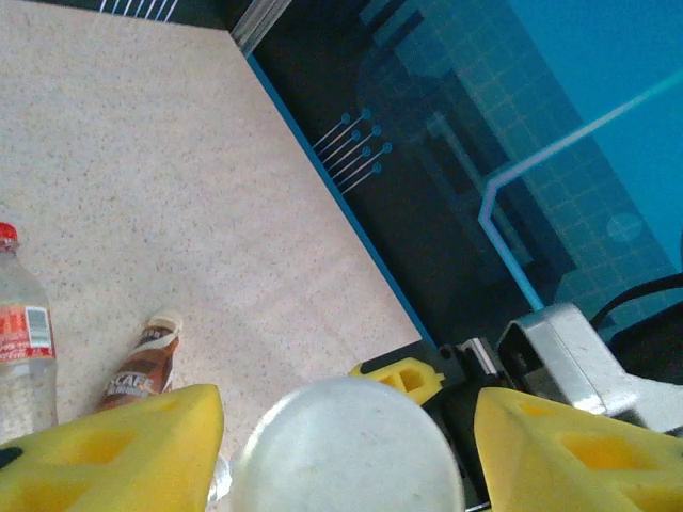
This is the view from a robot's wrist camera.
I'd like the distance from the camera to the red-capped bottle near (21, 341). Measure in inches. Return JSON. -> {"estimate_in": 12.3}
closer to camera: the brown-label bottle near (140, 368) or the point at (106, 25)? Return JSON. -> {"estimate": "brown-label bottle near (140, 368)"}
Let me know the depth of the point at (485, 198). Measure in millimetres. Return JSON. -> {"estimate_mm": 696}
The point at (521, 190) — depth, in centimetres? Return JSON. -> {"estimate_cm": 66.2}
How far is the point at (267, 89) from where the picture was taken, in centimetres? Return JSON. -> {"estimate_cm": 81.3}
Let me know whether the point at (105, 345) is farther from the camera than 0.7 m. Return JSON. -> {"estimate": false}
